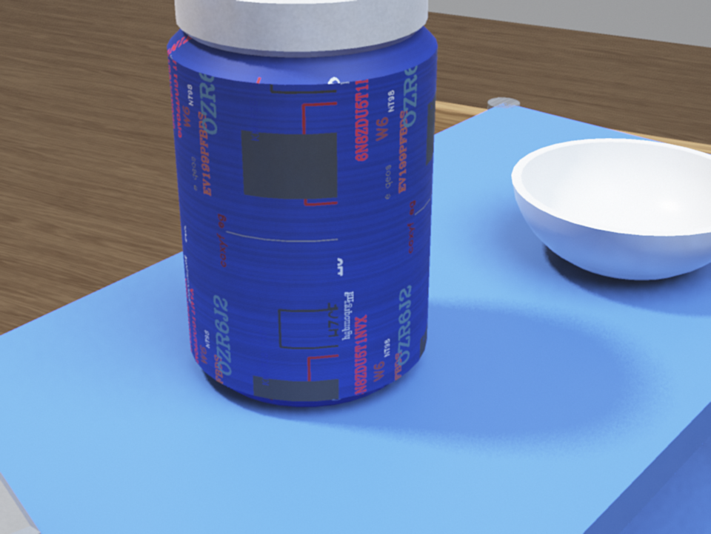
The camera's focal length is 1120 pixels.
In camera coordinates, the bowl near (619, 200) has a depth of 408 mm.
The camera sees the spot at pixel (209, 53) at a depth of 266 mm.
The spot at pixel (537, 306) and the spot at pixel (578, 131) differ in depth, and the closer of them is the spot at pixel (537, 306).
